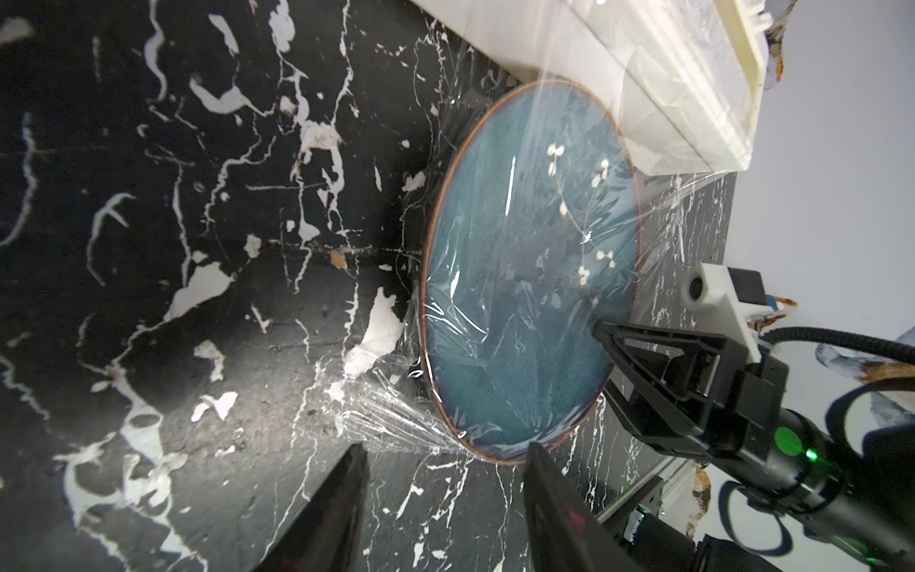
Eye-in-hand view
What advance is still needed to bring the fingertips level with the plastic wrap at (x=544, y=231)? Answer in a sentence.
I'd say 12.7 centimetres.
For alignment with the plastic wrap at (x=544, y=231), how much vertical motion in the tool frame does the gripper need? Answer in a sentence.
Jog 2.4 centimetres up.
Which way should I jog the tool to line it up with the plastic wrap at (x=544, y=231), left or right? Tell me briefly.
Hmm, right.
